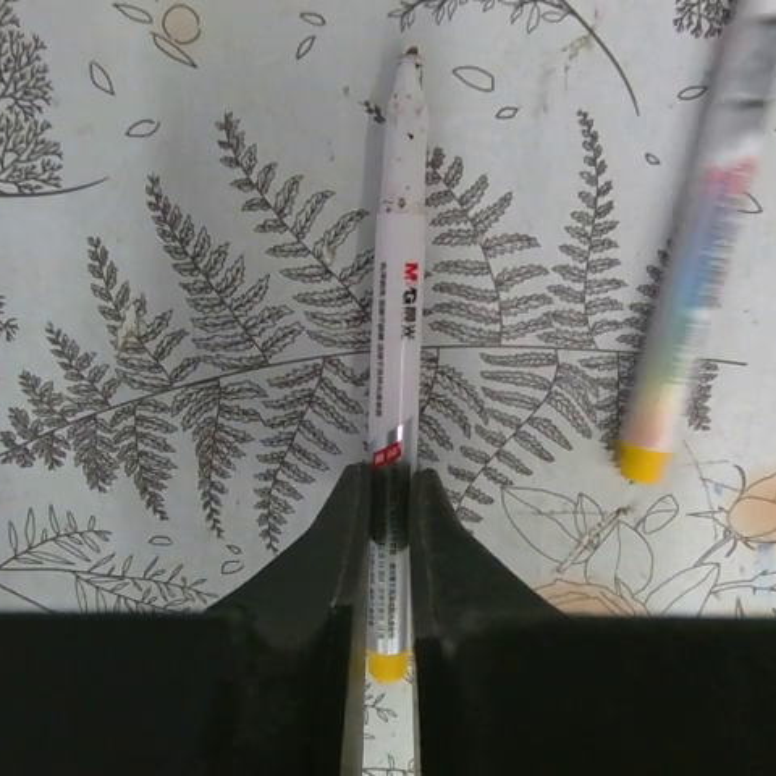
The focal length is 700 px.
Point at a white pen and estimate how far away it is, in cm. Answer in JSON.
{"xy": [398, 270], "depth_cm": 13.6}
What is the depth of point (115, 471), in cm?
15.3
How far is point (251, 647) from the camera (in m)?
0.039
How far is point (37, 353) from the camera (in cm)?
14.8
